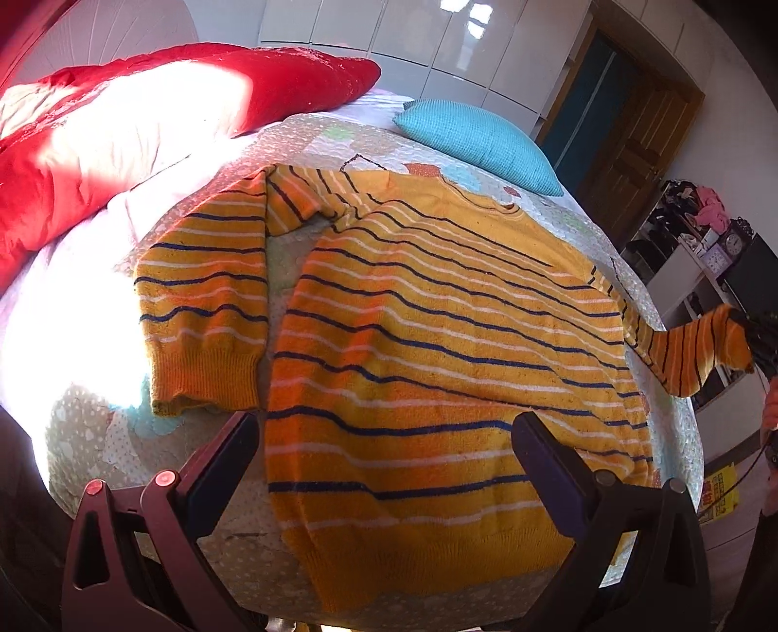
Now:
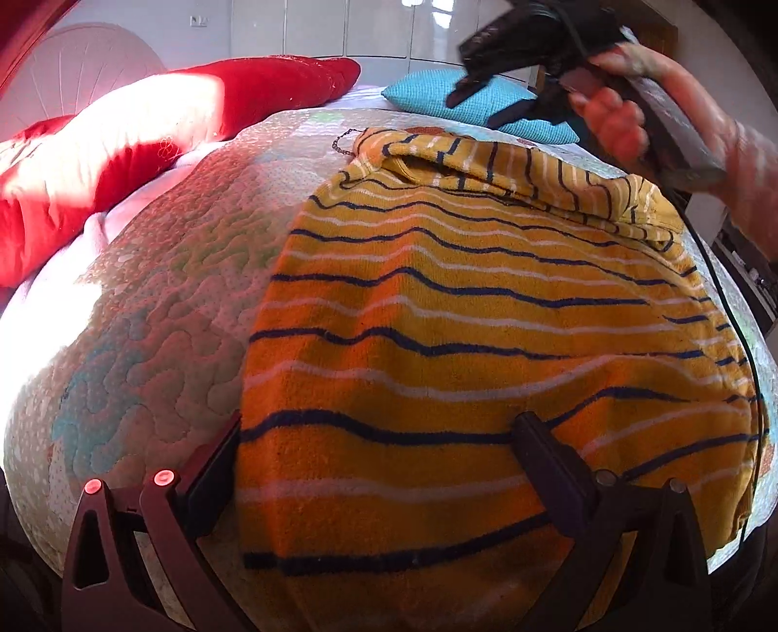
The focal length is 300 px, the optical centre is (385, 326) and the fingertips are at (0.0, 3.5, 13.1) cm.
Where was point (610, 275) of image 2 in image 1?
[530, 342]
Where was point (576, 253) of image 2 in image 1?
[507, 320]
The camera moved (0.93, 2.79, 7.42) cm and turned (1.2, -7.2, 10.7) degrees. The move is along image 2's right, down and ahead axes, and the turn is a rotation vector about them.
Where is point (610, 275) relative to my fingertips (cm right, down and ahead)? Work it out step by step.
In image 1: (530, 342)
Lens distortion: too large to triangulate
Depth ≈ 16.9 cm
Right of the camera ≈ 16.2 cm
Down from the camera ≈ -3.7 cm
Offset = (right, down, depth) - fingertips = (16.2, -3.7, 16.9) - (0.0, 3.5, 13.1) = (16.2, -7.2, 3.8) cm
Between the fingers? no
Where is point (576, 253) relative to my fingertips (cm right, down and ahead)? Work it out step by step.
In image 1: (507, 320)
Lens distortion: too large to triangulate
Depth ≈ 18.2 cm
Right of the camera ≈ 14.0 cm
Down from the camera ≈ -5.4 cm
Offset = (right, down, depth) - fingertips = (14.0, -5.4, 18.2) - (0.0, 3.5, 13.1) = (14.0, -8.9, 5.1) cm
Between the fingers? no
